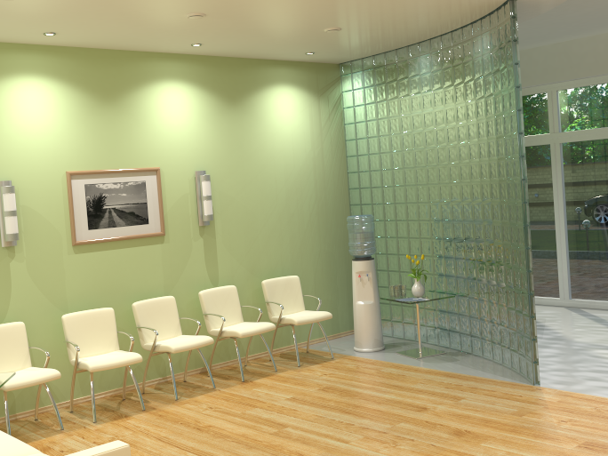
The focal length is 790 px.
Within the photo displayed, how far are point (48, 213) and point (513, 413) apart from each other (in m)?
4.42

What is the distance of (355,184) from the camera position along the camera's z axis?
9.68 m

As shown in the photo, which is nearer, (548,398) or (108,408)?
(548,398)

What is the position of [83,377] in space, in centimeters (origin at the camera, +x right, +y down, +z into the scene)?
(-208, 141, 749)

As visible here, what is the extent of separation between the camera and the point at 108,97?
7667 millimetres

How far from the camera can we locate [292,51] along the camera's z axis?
8.53 m

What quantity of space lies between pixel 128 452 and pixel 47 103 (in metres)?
4.45

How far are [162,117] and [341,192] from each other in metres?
2.62

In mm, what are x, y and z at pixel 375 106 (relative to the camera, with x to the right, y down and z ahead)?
(845, -1439, 9273)

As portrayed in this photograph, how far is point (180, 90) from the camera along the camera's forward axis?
821cm

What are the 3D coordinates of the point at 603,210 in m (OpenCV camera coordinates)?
(3.85, -0.23, 10.10)

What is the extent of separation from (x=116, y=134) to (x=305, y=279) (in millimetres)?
2875

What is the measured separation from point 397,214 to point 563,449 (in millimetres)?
4231

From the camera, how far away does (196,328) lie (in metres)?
8.31

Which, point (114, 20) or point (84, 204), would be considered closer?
point (114, 20)

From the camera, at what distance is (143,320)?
7657 millimetres

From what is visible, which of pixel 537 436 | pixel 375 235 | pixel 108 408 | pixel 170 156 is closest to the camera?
pixel 537 436

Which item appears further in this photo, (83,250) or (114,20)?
(83,250)

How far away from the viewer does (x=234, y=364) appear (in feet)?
28.3

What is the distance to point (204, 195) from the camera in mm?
8239

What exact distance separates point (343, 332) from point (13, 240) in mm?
4280

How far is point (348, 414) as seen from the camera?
21.2 feet

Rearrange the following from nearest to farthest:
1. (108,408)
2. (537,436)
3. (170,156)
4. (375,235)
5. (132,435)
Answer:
(537,436) < (132,435) < (108,408) < (170,156) < (375,235)
